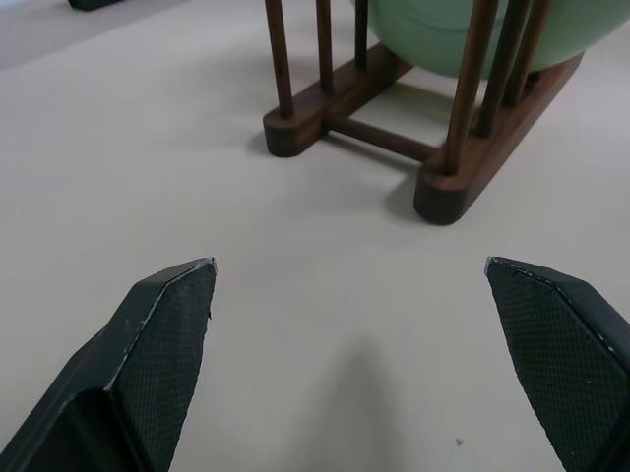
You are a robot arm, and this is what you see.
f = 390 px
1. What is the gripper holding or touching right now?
The gripper isn't holding or touching anything.
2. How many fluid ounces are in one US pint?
16 US fluid ounces
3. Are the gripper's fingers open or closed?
The gripper is open, with its fingers wide apart.
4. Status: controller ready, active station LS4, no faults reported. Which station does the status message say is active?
The active station is LS4.
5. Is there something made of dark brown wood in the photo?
Yes, there is a dark brown wooden rack.
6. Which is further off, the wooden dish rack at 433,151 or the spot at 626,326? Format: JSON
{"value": "wooden dish rack at 433,151"}
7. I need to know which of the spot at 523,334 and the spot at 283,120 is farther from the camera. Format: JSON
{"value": "spot at 283,120"}
